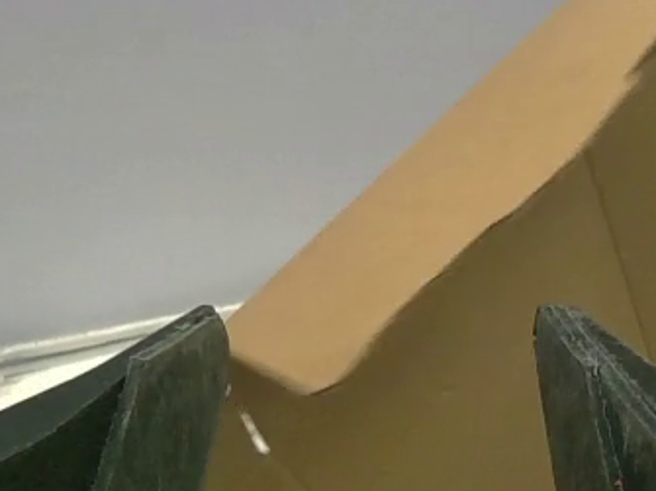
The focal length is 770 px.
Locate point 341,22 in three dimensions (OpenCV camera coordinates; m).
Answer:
(0.014, -0.216, 0.742)

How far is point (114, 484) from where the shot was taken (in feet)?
0.316

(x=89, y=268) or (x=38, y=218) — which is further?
(x=89, y=268)

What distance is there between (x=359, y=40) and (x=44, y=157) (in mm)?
312

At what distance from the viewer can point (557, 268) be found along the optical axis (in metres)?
0.330

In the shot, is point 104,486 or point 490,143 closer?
point 104,486

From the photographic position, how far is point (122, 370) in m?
0.110

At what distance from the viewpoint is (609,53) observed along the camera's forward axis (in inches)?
8.46

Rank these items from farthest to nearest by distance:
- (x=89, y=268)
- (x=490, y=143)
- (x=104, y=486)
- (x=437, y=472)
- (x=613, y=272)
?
(x=89, y=268) > (x=613, y=272) > (x=437, y=472) > (x=490, y=143) > (x=104, y=486)

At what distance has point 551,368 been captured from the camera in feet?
0.437

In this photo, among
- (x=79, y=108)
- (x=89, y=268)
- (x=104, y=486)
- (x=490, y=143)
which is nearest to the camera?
(x=104, y=486)

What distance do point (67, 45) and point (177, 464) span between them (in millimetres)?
593

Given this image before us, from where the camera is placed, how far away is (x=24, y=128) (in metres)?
0.674

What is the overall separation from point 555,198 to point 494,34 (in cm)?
56.1

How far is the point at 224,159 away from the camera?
30.60 inches

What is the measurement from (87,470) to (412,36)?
746mm

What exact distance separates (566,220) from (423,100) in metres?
0.536

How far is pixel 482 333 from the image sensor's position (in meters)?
0.309

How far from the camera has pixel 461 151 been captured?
22.2 cm

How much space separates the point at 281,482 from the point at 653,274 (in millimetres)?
215

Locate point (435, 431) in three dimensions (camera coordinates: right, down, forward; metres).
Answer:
(0.043, 0.074, 0.303)

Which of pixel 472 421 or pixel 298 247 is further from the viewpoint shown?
pixel 298 247

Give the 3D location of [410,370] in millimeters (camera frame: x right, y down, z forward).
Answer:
(32, 47, 291)
